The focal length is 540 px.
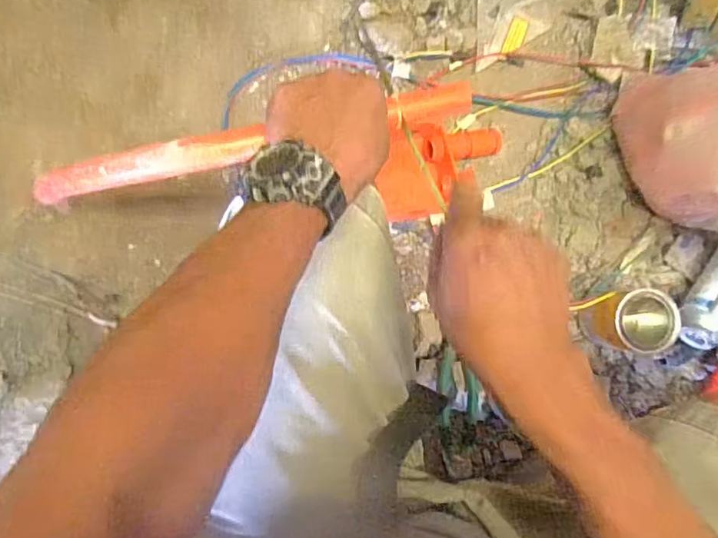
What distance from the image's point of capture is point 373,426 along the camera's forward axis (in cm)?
44.4

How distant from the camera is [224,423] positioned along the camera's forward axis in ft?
0.850

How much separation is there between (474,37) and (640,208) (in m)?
0.356

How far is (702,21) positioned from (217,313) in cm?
90.8

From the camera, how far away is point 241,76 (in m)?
0.750

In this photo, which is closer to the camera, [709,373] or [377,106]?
[377,106]

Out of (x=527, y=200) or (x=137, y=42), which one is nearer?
(x=137, y=42)

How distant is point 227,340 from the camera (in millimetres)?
271

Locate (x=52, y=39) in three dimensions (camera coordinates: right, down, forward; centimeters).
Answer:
(-41.3, -30.9, 70.8)

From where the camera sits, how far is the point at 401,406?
0.465 m

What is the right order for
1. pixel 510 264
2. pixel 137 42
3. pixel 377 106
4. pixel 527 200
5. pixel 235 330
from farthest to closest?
pixel 527 200 → pixel 137 42 → pixel 377 106 → pixel 510 264 → pixel 235 330

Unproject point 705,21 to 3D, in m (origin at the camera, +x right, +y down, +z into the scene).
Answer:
(0.526, -0.377, 0.824)

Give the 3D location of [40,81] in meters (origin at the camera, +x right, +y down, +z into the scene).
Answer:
(-0.428, -0.252, 0.707)

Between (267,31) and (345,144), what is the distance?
1.544 feet

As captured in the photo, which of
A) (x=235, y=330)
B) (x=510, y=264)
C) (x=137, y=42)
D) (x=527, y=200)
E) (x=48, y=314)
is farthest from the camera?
(x=527, y=200)

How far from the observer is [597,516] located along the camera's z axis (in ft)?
1.013

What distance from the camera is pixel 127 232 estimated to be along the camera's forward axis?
704 mm

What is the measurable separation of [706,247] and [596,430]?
62.0 centimetres

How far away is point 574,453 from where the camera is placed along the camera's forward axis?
0.313 meters

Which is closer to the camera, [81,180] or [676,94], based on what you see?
[81,180]

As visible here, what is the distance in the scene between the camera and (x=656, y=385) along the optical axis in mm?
784

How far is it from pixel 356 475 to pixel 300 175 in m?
0.241

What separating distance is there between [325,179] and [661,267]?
2.196 ft
